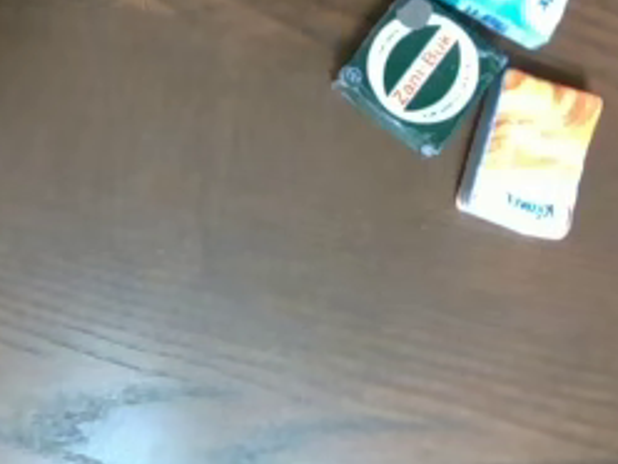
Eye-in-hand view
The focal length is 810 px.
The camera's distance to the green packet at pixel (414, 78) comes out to 0.400 m.
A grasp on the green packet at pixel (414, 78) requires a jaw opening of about 0.063 m.
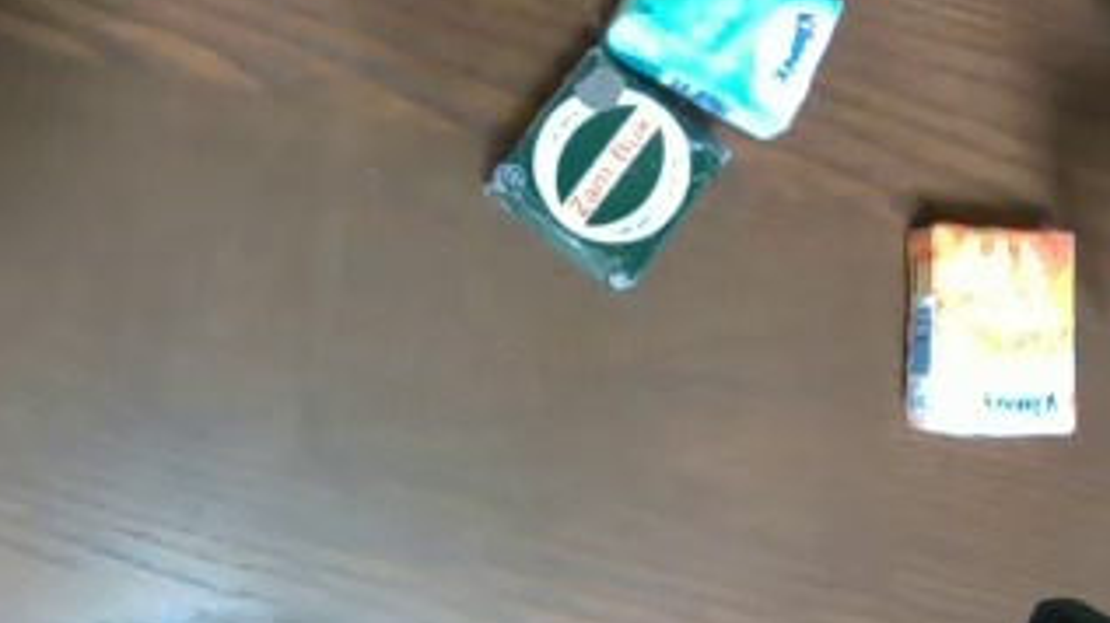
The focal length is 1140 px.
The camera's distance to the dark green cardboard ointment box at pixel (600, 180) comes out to 0.400 m.
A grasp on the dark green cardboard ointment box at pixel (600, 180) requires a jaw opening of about 0.060 m.
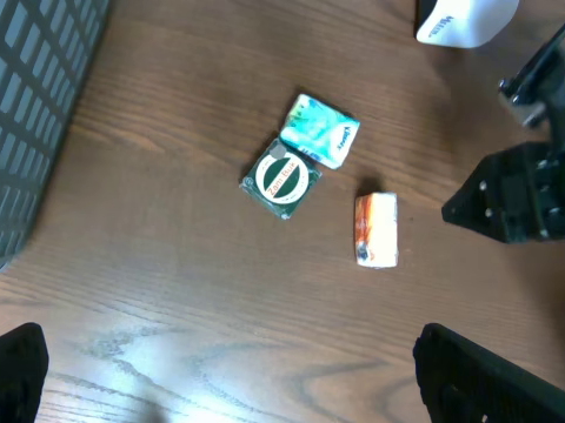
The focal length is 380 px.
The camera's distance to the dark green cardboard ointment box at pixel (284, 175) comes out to 0.402 m.
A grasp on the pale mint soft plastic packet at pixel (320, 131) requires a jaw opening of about 0.072 m.
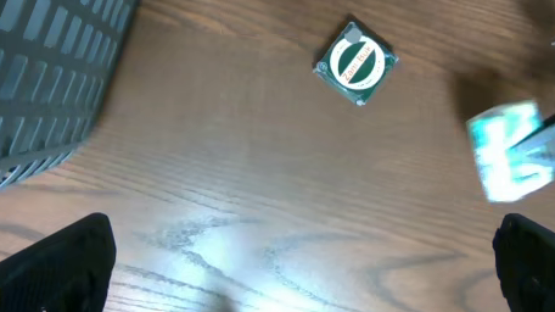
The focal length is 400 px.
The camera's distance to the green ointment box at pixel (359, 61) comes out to 0.405 m.
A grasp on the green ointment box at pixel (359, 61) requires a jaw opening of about 0.065 m.
